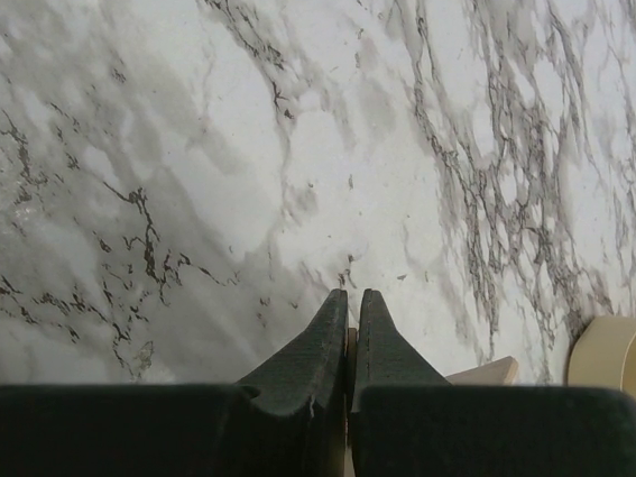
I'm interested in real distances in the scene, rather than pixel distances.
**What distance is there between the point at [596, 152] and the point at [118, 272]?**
Roughly 40.2 centimeters

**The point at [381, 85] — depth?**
Roughly 22.5 centimeters

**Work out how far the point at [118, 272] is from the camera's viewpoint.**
Roughly 15.3 centimeters

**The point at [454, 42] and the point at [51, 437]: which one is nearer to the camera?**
The point at [51, 437]

